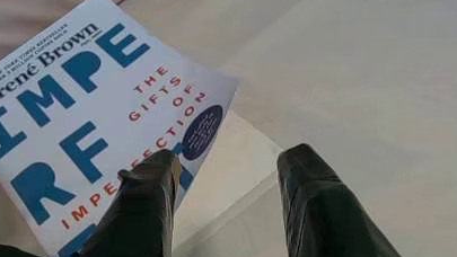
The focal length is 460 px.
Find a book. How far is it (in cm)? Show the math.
Location: (89, 117)
Edges: (7, 191), (188, 60)
Size in the image = √((188 - 7)² + (191 - 60)²) = 223 px
True size ≈ 13.8 cm
Distance from the camera = focal length · true size / size in the image = 460 · 13.8 / 223 = 28.5 cm
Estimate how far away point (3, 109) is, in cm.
30.7
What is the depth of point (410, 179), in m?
0.269
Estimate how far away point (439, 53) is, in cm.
34.5
